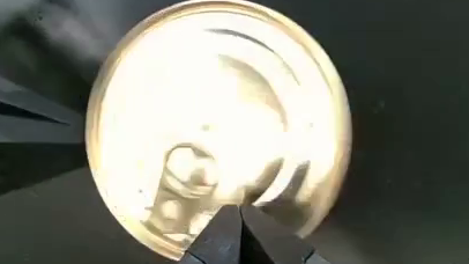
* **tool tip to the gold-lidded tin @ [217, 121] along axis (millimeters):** 21
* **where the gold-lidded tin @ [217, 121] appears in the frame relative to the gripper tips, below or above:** above
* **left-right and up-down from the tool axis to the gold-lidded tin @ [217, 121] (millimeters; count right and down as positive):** (-6, -24)
